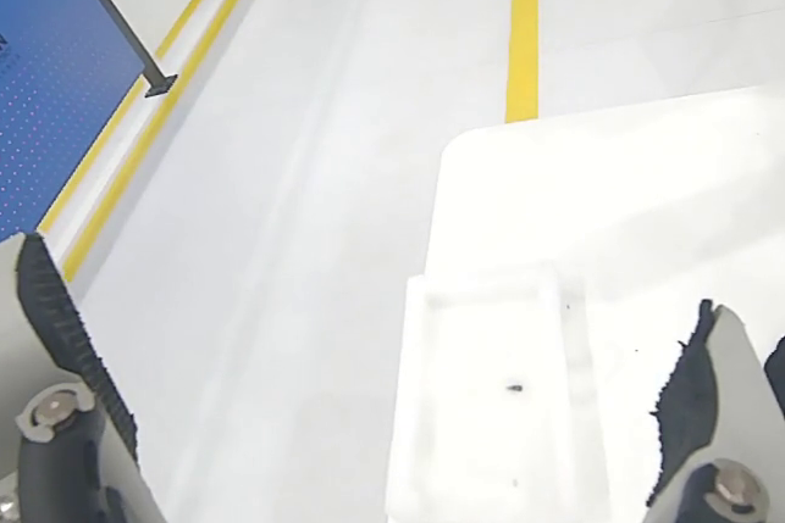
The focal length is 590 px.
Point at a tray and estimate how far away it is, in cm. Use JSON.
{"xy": [426, 338], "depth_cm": 62.1}
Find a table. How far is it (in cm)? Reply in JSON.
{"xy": [716, 196], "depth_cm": 63.1}
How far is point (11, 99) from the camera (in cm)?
213.3
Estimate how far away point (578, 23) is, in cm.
200.7
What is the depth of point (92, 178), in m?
2.542
